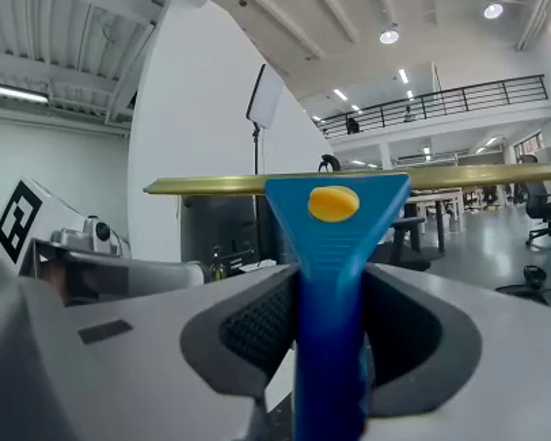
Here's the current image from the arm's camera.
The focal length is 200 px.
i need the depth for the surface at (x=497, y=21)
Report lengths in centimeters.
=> Close to 158.3 centimeters.
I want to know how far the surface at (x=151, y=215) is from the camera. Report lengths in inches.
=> Approximately 45.4 inches.
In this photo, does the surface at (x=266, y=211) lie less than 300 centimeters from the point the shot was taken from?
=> Yes
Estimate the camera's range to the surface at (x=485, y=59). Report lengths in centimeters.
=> 243.6 centimeters.
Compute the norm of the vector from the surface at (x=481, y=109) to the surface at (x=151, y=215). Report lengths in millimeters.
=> Straight line: 6381 millimeters.
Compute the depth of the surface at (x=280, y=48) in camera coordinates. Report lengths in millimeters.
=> It's 5378 millimeters away.
